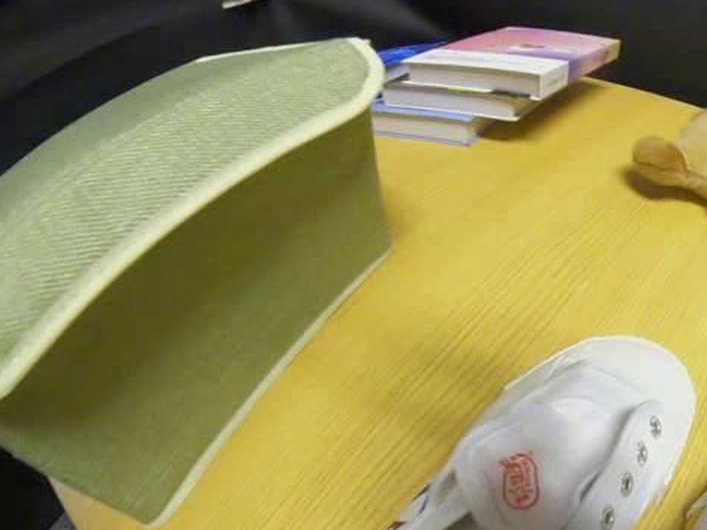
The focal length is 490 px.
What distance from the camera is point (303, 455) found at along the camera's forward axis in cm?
26.3

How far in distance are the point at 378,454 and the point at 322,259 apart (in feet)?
0.443

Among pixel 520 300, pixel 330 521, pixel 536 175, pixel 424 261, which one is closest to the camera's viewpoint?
pixel 330 521

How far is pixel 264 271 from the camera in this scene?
27.0 cm

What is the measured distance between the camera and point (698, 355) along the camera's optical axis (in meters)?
0.229

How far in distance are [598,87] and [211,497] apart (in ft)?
2.234

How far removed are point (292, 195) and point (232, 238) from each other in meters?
0.040

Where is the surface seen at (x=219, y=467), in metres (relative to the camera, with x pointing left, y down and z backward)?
(0.094, 0.130, -0.276)

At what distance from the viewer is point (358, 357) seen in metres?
0.307

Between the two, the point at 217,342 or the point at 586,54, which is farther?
the point at 586,54

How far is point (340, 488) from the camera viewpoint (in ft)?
0.786

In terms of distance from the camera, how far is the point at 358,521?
0.221 m

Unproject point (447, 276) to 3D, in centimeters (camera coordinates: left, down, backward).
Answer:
(-6.6, 0.9, -34.4)

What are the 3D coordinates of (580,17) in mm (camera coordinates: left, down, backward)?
(-274, -456, -616)

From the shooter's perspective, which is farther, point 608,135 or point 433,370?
point 608,135

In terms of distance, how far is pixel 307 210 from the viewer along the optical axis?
0.273 m

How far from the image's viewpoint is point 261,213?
0.245 meters

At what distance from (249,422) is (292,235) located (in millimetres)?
130

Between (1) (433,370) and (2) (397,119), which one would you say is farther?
(2) (397,119)

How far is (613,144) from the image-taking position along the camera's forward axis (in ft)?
1.467

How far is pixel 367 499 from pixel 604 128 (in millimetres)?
483

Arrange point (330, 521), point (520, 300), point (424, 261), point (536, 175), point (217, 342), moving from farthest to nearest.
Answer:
point (536, 175) → point (424, 261) → point (520, 300) → point (217, 342) → point (330, 521)

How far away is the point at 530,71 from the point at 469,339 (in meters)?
0.286
